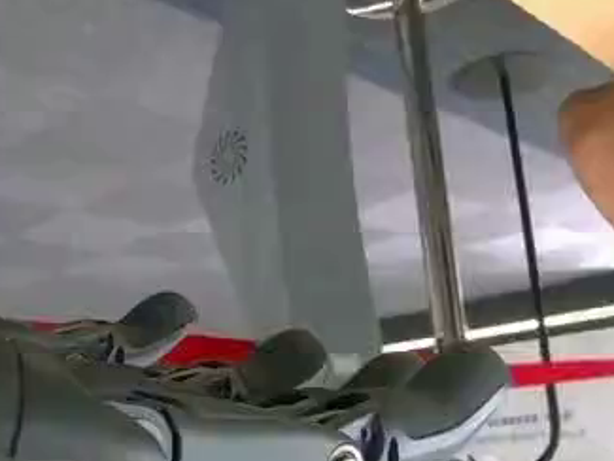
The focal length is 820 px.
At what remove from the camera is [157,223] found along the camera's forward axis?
142.66 inches

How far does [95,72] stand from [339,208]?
3.531ft

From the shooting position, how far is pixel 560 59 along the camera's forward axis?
2307 mm

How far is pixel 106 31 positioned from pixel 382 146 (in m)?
1.20

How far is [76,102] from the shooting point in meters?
2.33

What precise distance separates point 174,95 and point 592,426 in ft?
12.82

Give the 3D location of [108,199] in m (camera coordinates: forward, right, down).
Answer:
(3.213, -0.790, -0.126)

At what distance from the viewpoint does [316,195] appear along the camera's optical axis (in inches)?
52.08

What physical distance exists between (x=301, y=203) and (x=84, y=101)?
1244 millimetres

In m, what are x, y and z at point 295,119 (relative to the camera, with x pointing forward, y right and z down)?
(1.328, -0.020, -0.182)

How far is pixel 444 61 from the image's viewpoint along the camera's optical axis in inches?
88.56

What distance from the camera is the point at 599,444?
515.7 cm

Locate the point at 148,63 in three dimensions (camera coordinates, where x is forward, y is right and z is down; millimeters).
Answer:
(2117, -420, -443)

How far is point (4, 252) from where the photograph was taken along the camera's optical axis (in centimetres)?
384.8

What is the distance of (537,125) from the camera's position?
2776 mm

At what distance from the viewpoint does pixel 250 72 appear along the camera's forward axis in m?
1.33

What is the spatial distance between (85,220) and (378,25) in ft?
6.13
